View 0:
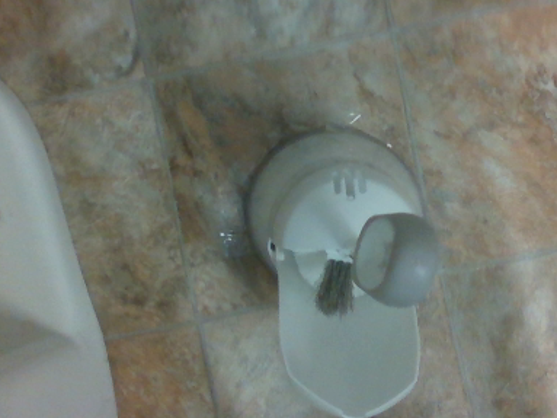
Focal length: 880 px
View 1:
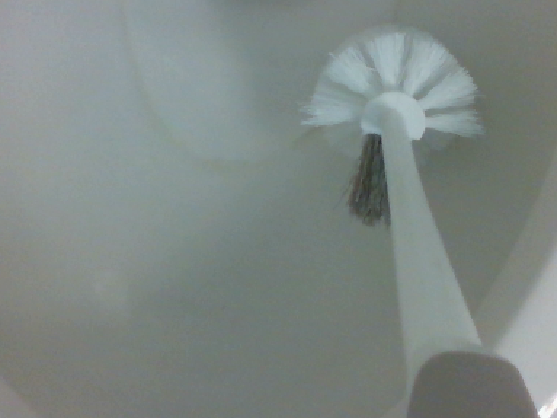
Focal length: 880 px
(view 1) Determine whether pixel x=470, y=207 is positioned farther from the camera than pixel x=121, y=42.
no
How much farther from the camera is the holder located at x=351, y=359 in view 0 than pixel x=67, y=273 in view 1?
6.3 in
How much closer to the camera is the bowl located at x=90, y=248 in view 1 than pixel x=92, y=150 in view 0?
10.6 in
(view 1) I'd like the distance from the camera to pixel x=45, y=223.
about 16.5 in
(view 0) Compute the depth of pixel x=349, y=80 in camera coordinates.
about 27.3 in
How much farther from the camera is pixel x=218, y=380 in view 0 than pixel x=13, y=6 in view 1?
12.2 in
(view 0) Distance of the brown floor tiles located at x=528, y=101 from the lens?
about 27.3 in
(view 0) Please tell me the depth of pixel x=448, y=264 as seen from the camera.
about 27.8 in
